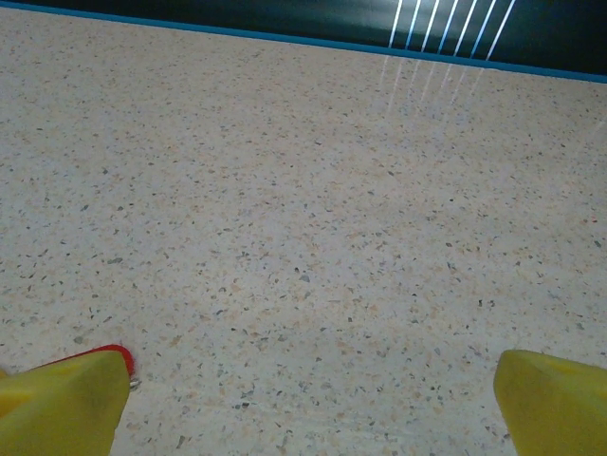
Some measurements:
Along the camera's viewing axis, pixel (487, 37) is 39.6 cm out.
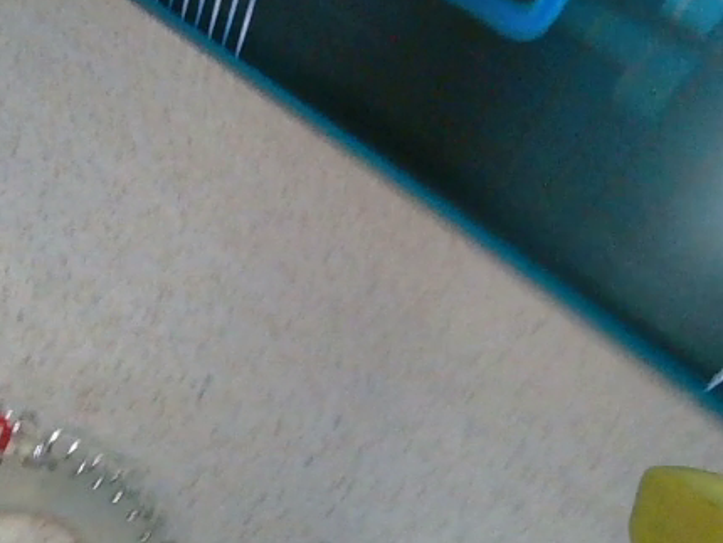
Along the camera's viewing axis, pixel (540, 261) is 56.9 cm out.
